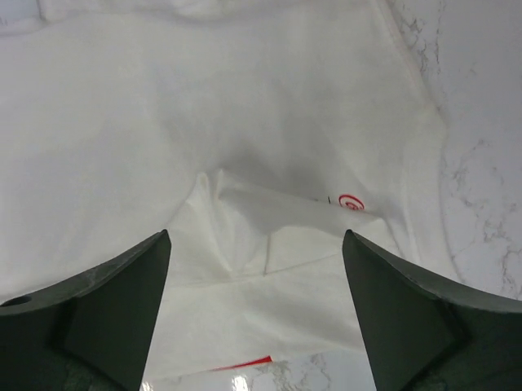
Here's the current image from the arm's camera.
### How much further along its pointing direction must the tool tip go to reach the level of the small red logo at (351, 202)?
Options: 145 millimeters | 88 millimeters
88 millimeters

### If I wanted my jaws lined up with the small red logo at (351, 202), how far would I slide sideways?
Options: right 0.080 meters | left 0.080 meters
right 0.080 meters

